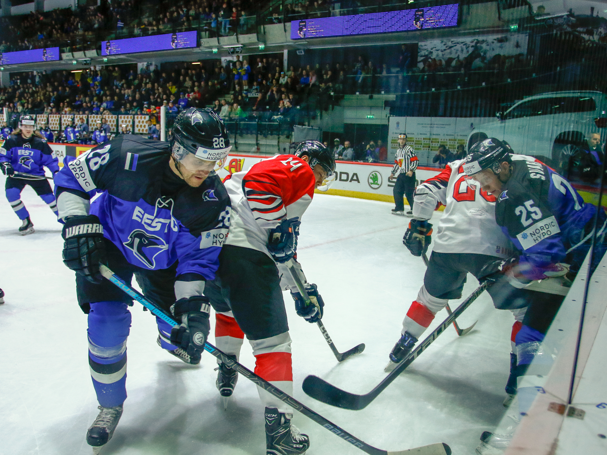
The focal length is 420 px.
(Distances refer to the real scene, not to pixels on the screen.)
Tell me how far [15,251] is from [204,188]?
330 cm

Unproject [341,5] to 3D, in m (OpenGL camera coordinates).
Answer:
(0.97, 5.60, -10.60)

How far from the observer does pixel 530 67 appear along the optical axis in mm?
1057

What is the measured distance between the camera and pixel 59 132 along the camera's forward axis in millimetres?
14379

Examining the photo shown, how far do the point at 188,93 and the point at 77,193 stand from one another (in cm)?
1324

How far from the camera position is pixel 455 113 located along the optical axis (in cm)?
458

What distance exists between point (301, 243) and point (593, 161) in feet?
11.8

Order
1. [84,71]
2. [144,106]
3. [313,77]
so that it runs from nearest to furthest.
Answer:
[313,77] → [144,106] → [84,71]

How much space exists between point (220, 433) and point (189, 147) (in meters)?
0.99

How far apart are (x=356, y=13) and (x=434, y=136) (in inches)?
238

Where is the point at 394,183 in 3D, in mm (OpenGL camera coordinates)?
(1583, 768, -7299)

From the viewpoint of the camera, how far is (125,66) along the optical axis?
54.1 feet

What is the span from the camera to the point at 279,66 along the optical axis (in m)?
12.5

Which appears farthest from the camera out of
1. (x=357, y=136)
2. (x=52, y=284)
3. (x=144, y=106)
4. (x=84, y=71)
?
(x=84, y=71)

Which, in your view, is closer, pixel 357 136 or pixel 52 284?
pixel 52 284

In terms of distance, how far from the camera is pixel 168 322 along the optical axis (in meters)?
1.44

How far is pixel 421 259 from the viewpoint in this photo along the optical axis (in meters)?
3.74

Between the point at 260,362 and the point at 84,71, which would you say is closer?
the point at 260,362

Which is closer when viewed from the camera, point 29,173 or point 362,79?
point 29,173

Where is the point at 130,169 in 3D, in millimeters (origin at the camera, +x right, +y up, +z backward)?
(-552, 187, -1373)

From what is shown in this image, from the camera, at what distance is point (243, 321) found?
1.42 m

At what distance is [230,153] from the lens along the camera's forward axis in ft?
31.8

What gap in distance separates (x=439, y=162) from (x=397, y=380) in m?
4.22
